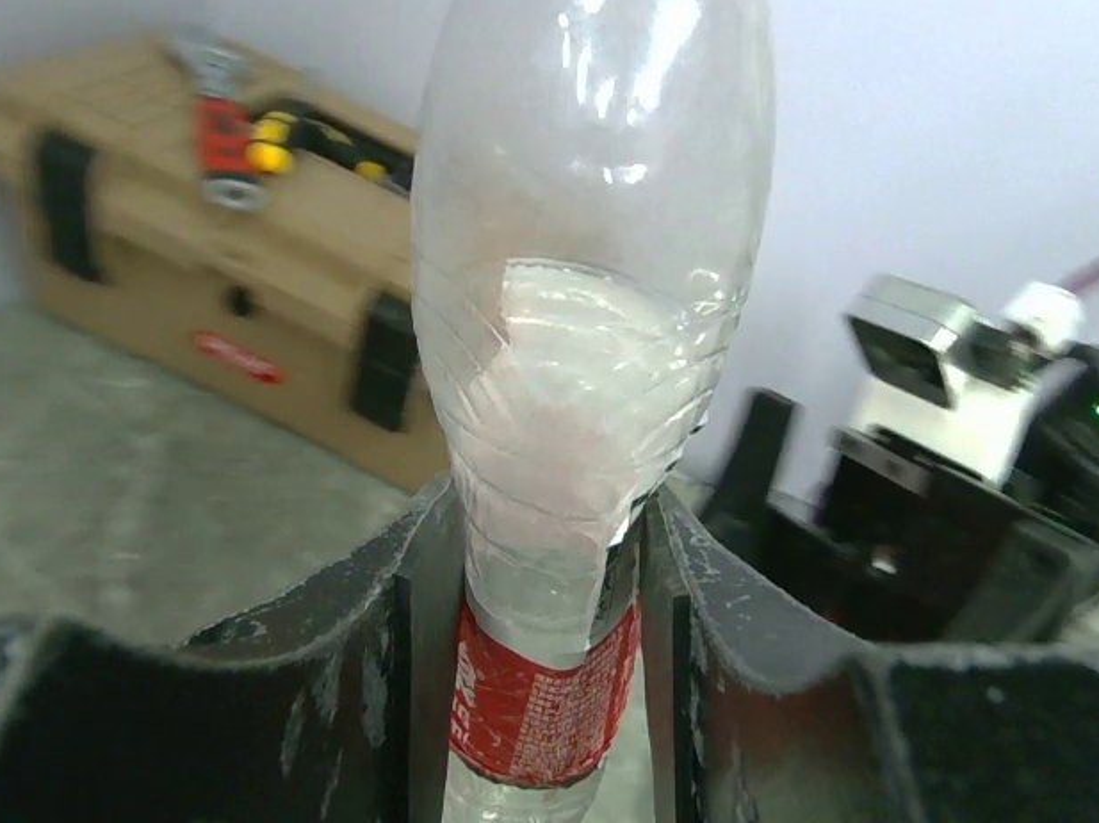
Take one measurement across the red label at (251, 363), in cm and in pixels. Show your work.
Physical size ≈ 8.1 cm
Opposite edges: (193, 335), (284, 380)
Apparent size = √((284 − 193)² + (380 − 335)²) = 102 px
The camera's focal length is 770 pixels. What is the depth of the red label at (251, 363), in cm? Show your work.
Distance from the camera = focal length × physical size / apparent size = 770 × 8.1 / 102 = 61.1 cm
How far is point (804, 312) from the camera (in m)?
0.712
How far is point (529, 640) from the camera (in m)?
0.132
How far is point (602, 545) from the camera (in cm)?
12.5
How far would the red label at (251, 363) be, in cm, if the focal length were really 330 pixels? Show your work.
Distance from the camera = focal length × physical size / apparent size = 330 × 8.1 / 102 = 26.2 cm
